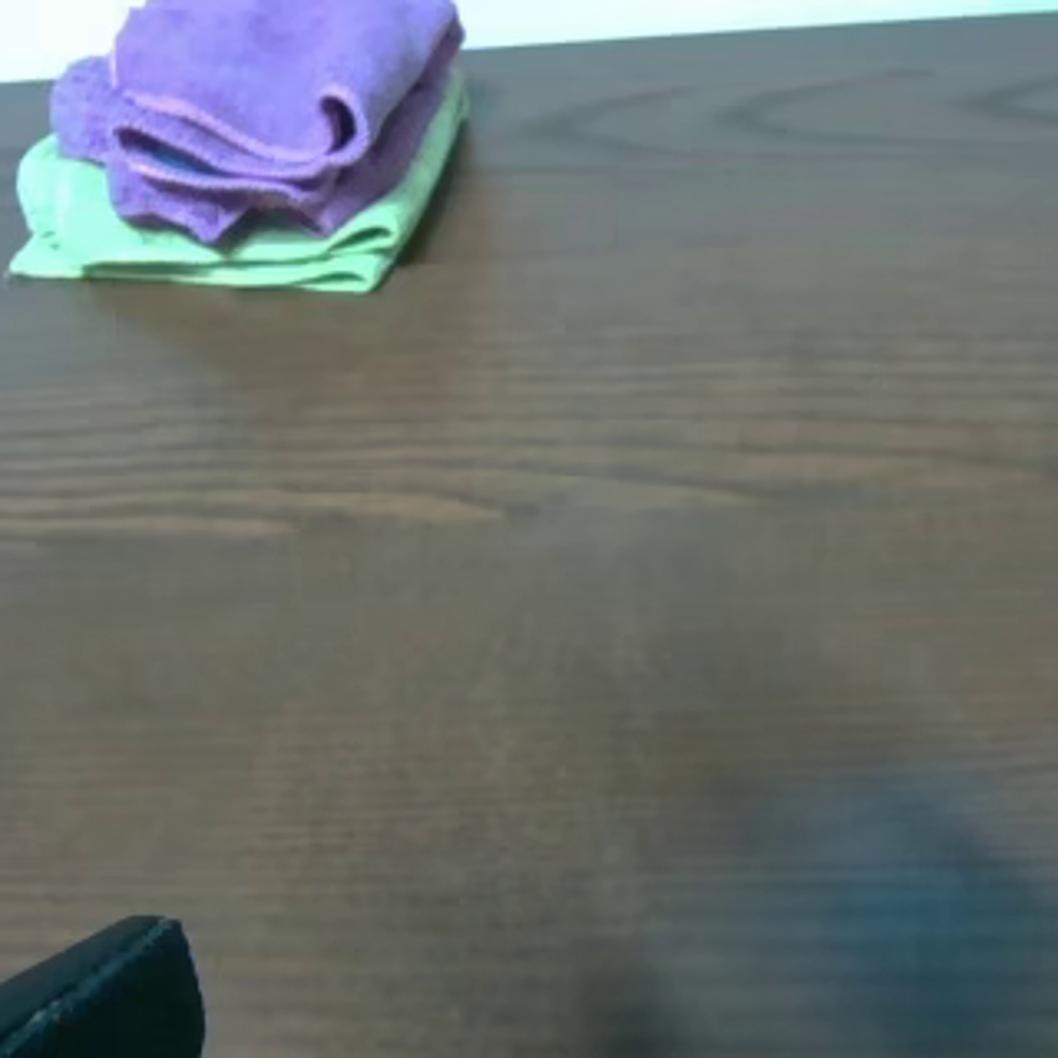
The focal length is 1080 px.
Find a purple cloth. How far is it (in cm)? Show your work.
Position in the image: (262, 84)
Edges: (120, 90), (408, 90)
Apparent size = 408 - 120 = 288 px
Physical size ~ 9.5 cm
Depth = focal length * physical size / apparent size = 1080 * 9.5 / 288 = 35.6 cm
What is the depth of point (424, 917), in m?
0.23
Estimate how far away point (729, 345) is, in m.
0.37
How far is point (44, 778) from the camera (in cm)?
26.1
